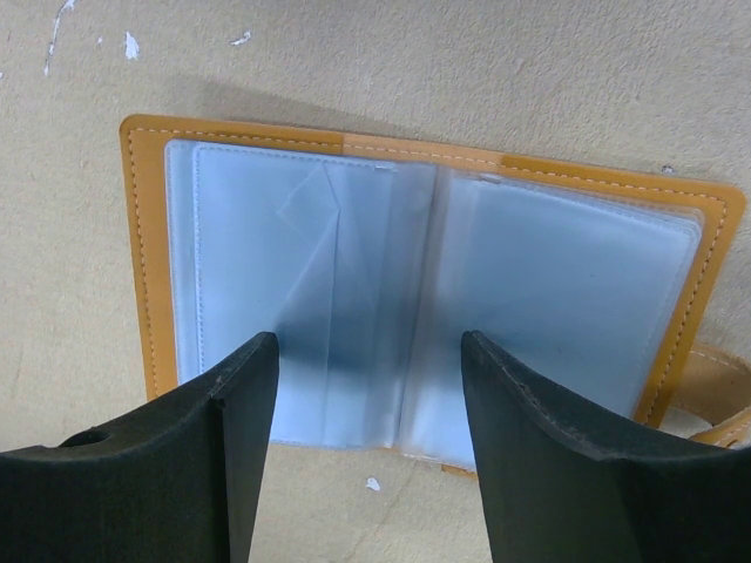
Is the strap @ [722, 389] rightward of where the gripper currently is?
yep
